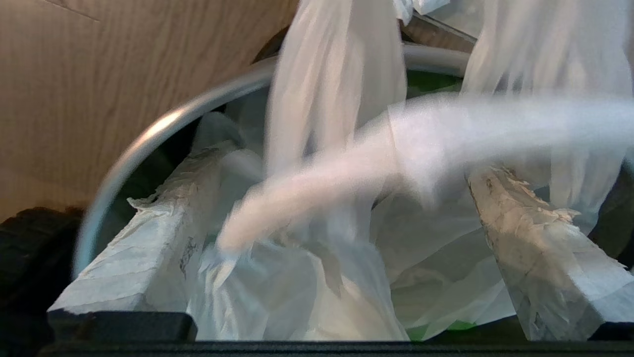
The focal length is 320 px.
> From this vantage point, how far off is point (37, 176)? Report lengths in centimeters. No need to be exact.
43 cm, roughly.
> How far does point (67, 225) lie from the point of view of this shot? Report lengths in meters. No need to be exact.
0.39 m.
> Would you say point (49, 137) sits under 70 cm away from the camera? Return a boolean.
true
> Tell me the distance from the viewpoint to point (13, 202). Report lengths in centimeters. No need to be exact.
45 cm from the camera.
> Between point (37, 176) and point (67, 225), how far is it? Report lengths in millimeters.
~103 mm
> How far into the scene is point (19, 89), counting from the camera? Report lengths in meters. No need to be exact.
Close to 0.39 m.
